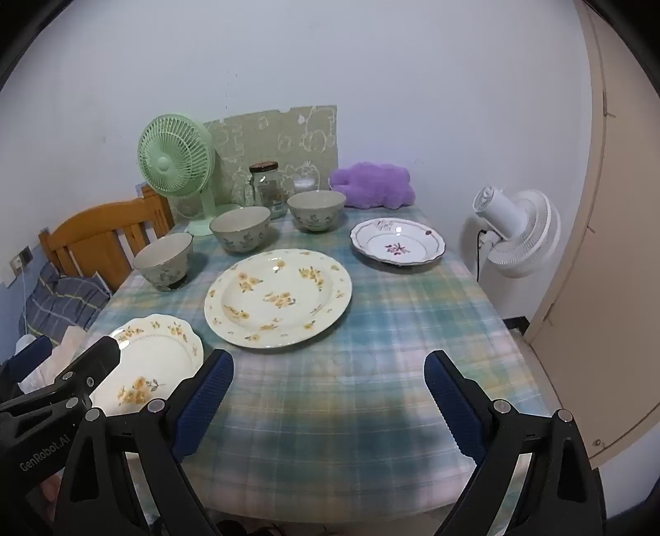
lens-to-spot at (349, 215) distance (cm) = 61.7
spatial distance the spot at (440, 486) to the spot at (390, 481) (cm) = 4.9
the spot at (522, 304) depth beyond the spot at (482, 240) (cm) = 39.7
the spot at (390, 481) depth value (cm) = 16.8
farther-by the spot at (152, 97) vs the spot at (440, 486) (cm) = 32.0
